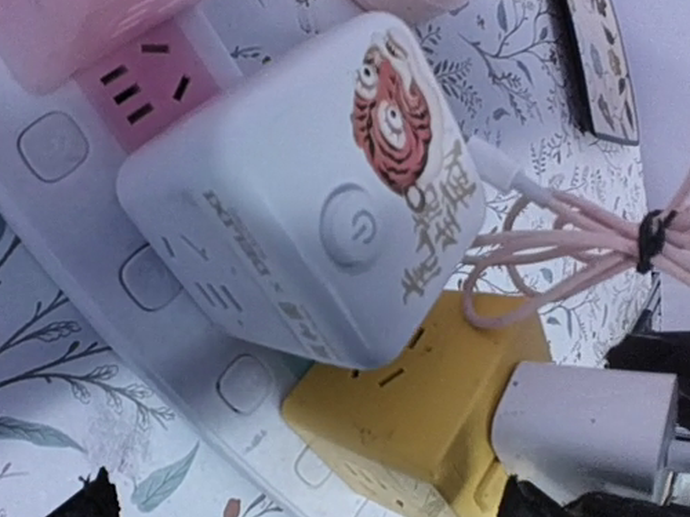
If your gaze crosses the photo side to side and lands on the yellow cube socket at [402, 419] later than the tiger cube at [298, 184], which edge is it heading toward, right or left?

Right

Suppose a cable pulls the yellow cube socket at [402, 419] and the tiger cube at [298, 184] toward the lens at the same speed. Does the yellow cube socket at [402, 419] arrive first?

No

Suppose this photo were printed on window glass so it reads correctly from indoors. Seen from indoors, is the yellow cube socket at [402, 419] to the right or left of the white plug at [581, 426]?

Left

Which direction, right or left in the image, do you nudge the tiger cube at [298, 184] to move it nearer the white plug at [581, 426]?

Right

